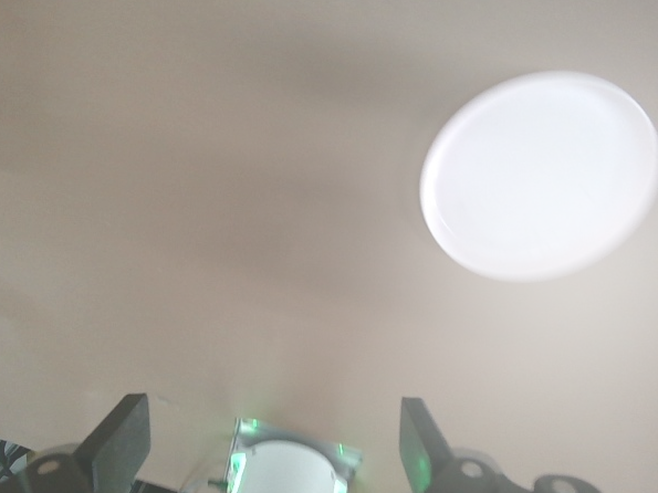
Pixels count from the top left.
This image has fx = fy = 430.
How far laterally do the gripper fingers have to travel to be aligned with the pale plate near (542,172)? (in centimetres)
Right 22.0 cm
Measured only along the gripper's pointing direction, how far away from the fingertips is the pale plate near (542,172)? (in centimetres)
22.1 cm
